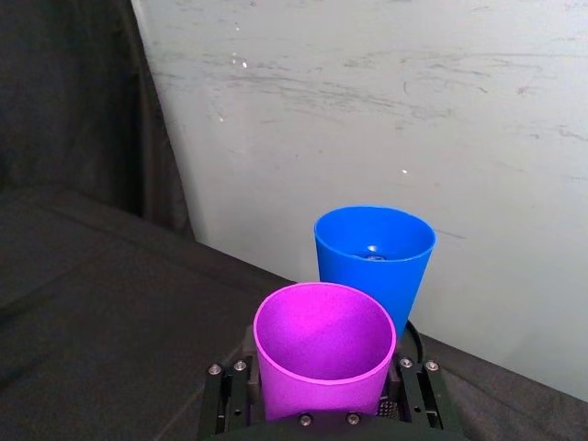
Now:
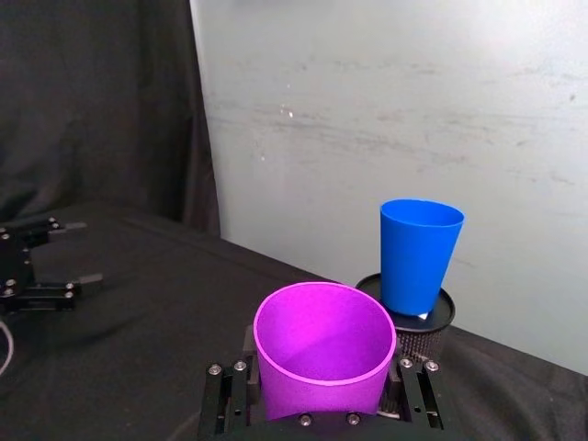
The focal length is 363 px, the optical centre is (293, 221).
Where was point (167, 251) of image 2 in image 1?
[99, 251]
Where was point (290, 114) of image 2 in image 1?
[244, 64]
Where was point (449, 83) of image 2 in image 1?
[430, 13]
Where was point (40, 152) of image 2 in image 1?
out of view
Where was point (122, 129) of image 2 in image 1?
[44, 98]
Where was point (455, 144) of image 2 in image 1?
[439, 94]
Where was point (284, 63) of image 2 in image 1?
[229, 0]
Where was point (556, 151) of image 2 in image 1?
[566, 98]
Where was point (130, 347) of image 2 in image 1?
[24, 403]
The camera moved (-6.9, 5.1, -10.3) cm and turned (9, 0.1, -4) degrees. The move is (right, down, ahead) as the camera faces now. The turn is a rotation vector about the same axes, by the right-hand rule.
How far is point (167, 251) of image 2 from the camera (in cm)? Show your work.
In image 1: (99, 251)
Lens distortion: small
Corrected for the turn = (99, 251) rotated by (-9, -0.1, 4) degrees = (90, 296)
Parallax in x = 90 - 167 = -77 px
Pixels from centre = 90 - 293 = -203 px
Depth = (focal length * move right - pixels from centre * move ahead) / parallax = (363 * (-6.9) - (-203) * (-10.3)) / (-77) = (-2504.7 - 2090.9) / (-77) = -4595.6 / (-77) = 59.7 cm
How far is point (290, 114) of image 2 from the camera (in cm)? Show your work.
In image 1: (244, 64)
Lens distortion: small
Corrected for the turn = (244, 64) rotated by (-9, -0.1, 4) degrees = (255, 125)
Parallax in x = 255 - 290 = -35 px
Pixels from centre = 255 - 293 = -38 px
Depth = (focal length * move right - pixels from centre * move ahead) / parallax = (363 * (-6.9) - (-38) * (-10.3)) / (-35) = (-2504.7 - 391.4) / (-35) = -2896.1 / (-35) = 82.7 cm
